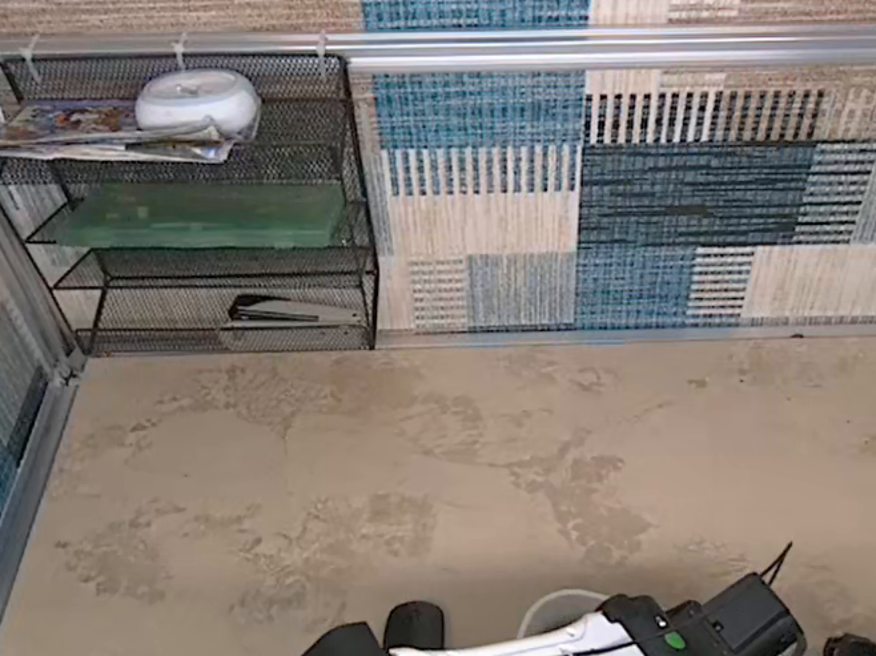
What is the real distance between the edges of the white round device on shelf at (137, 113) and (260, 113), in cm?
10.8
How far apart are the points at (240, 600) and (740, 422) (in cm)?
58.2
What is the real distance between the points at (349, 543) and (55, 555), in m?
0.30
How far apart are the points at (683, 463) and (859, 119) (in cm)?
40.5
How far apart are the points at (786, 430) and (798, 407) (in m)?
0.03
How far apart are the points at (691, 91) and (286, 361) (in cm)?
55.3
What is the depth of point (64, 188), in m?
1.06
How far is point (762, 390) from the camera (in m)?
1.19
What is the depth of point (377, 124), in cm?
104.6
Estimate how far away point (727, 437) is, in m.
1.13
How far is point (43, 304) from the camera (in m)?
1.03
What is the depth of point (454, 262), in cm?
118.8
